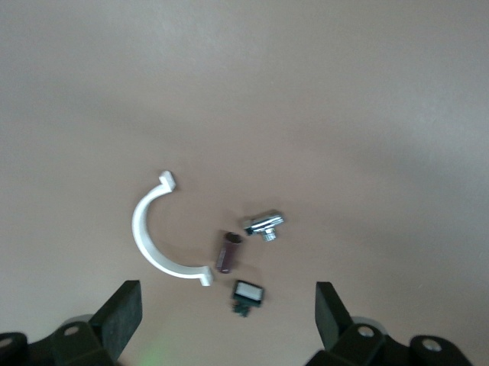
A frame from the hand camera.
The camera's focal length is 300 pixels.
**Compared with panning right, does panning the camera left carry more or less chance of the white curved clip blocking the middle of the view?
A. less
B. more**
B

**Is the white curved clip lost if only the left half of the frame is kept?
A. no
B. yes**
A

